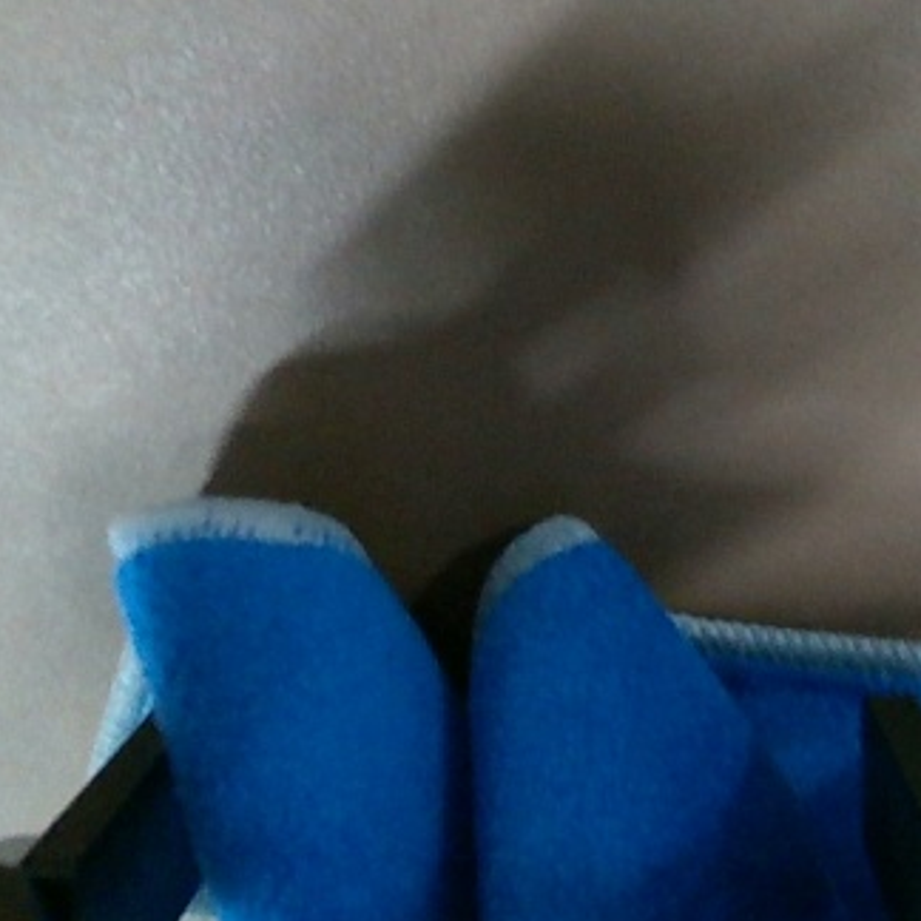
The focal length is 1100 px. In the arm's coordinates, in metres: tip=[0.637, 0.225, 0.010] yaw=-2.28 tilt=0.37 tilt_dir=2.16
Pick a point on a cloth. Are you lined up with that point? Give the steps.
Cloth: pixel (629, 808)
Where the gripper would land: (542, 714)
Error right in the image ≈ 0.016 m
Error up in the image ≈ 0.014 m (measured parallel to the ground, though from here the point appears below the landing spot)
Image right, in the arm's axes = (cos(yaw), sin(yaw)) = (cos(-2.28), sin(-2.28)) = (-0.651, -0.759)
Image up, in the arm's axes = (-sin(yaw), cos(yaw)) = (0.759, -0.651)
Move = error right × image right + error up × image up = 0.016 × (-0.651, -0.759) + 0.014 × (0.759, -0.651) = (0.000, -0.021) m
Target = tip + move = (0.637, 0.225) + (0.000, -0.021) = (0.637, 0.204) m
Length of the move = √(0.000² + (-0.021)²) = 0.021 m
Lined up (within 0.02 m)? 0.021 ≥ 0.02, so no
